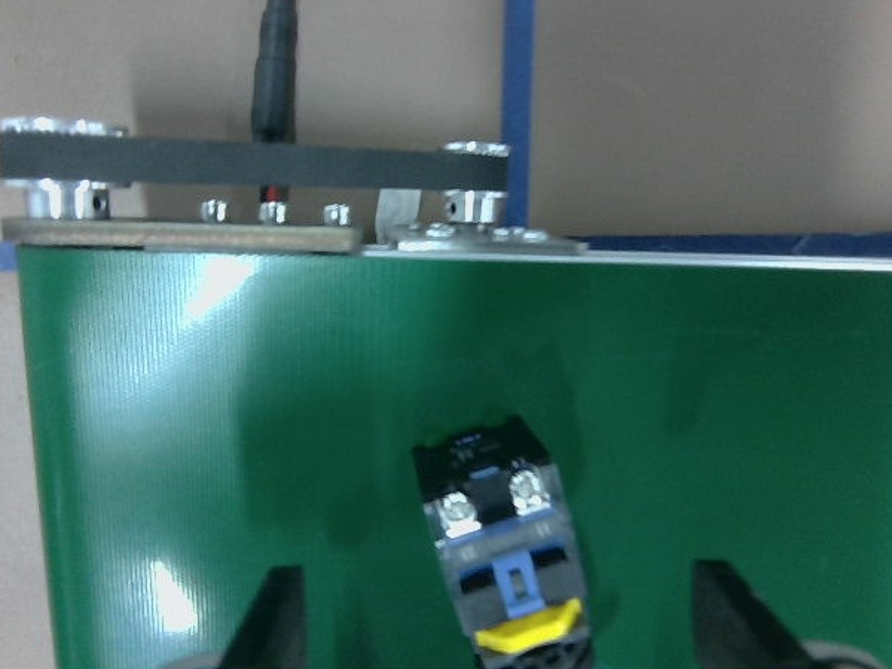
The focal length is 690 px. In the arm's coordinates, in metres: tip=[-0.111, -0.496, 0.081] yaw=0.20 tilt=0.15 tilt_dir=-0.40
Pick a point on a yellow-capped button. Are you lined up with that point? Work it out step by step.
Yellow-capped button: at (546, 625)
Going straight down, the gripper lands at: (493, 584)
Error right in the picture ≈ 0.011 m
Error up in the picture ≈ -0.009 m
Picture right, in the arm's axes = (cos(yaw), sin(yaw)) = (cos(0.20), sin(0.20)) = (0.980, 0.199)
Picture up, in the arm's axes = (-sin(yaw), cos(yaw)) = (-0.199, 0.980)
Move = error right × picture right + error up × picture up = 0.011 × (0.980, 0.199) + (-0.009) × (-0.199, 0.980) = (0.013, -0.007) m
New position = tip + move = (-0.111, -0.496) + (0.013, -0.007) = (-0.098, -0.503) m
Length of the move = √(0.013² + (-0.007)²) = 0.015 m
Lined up (within 0.02 m)? 0.015 < 0.02, so yes
